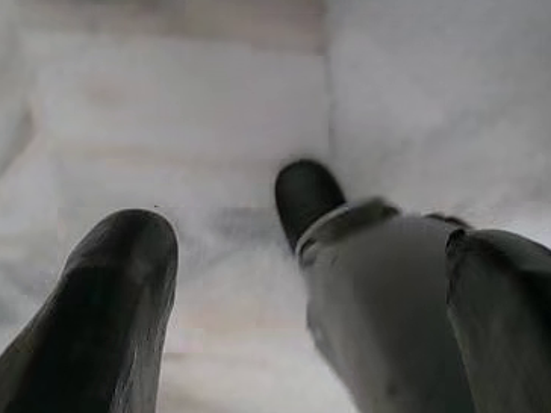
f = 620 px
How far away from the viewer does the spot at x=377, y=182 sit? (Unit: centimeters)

It's roughly 63.6 cm from the lens.

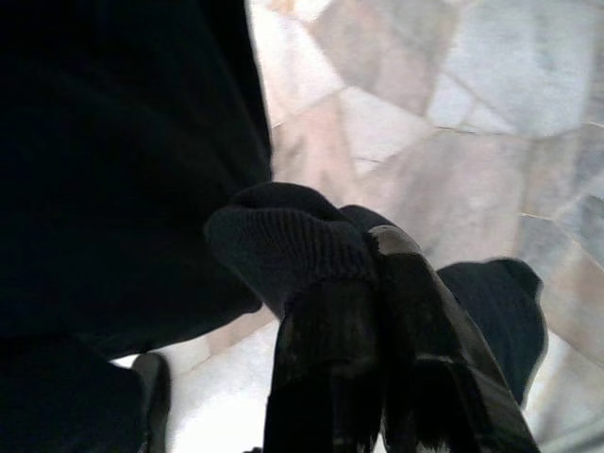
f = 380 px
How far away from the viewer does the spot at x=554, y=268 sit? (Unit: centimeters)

It's roughly 66.6 cm from the lens.

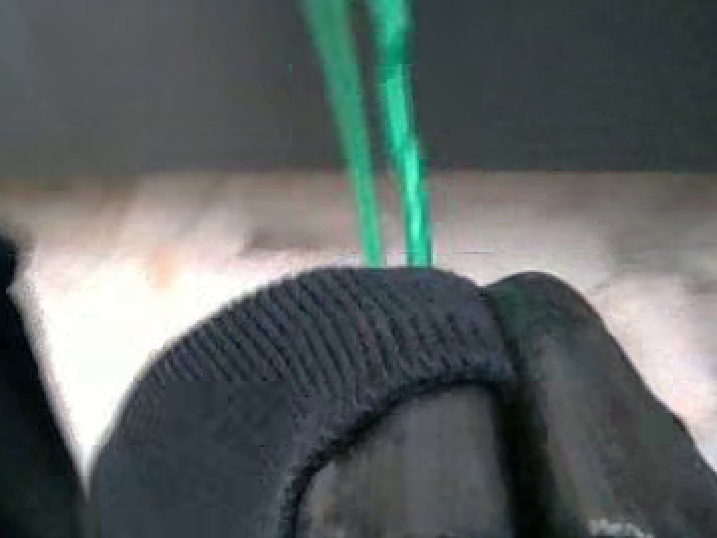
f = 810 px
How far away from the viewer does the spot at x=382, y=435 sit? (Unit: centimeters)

It's roughly 6.1 cm from the lens.

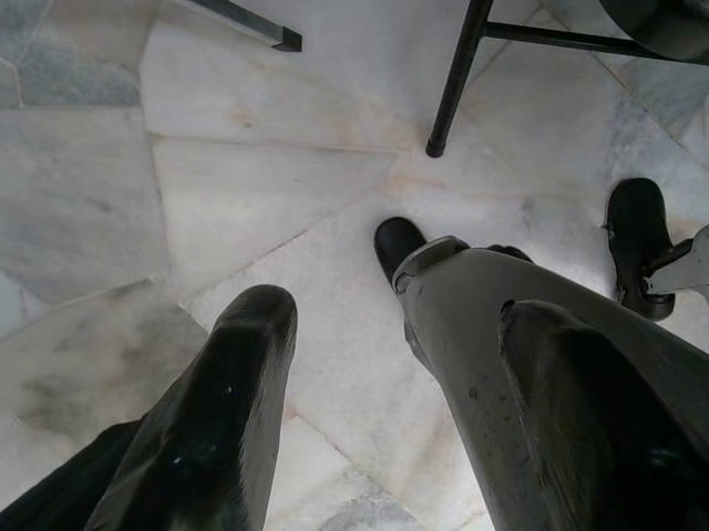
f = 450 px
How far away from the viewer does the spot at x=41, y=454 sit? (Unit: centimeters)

It's roughly 70.3 cm from the lens.

